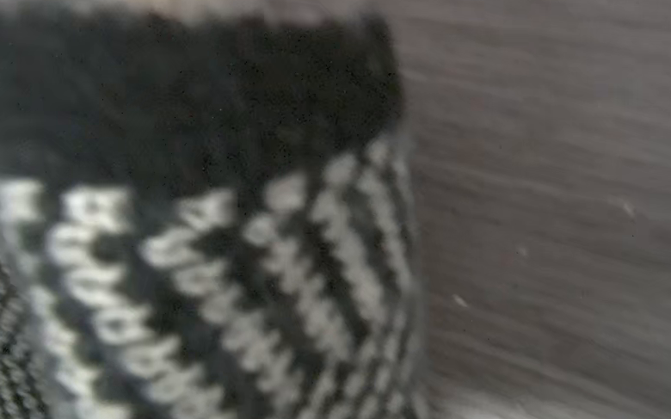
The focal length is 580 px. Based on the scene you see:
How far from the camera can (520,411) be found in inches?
5.16

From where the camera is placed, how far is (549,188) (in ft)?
0.411

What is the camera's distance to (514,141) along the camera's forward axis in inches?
5.00

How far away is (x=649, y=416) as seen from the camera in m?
0.122

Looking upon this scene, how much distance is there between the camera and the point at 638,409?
0.401 feet

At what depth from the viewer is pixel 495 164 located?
12.9cm

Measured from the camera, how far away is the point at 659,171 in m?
0.118
